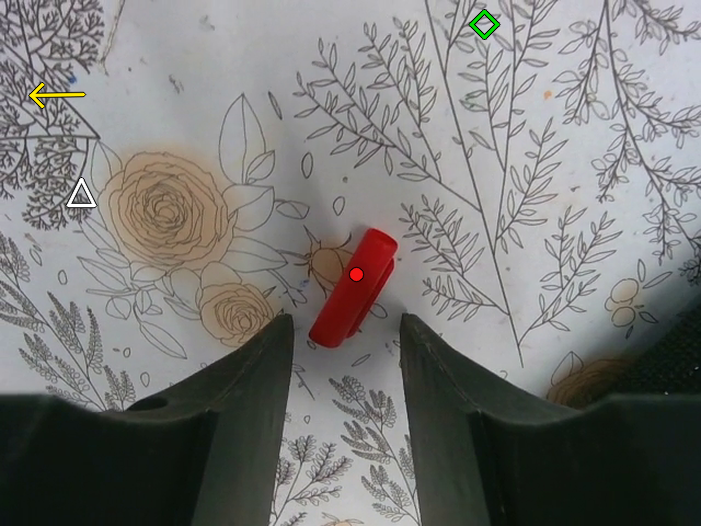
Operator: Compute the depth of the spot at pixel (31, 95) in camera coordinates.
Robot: 12.1 centimeters
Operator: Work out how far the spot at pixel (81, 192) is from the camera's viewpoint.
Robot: 13.3 centimeters
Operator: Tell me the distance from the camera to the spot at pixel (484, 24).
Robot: 11.2 centimeters
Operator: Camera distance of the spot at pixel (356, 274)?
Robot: 13.4 centimeters
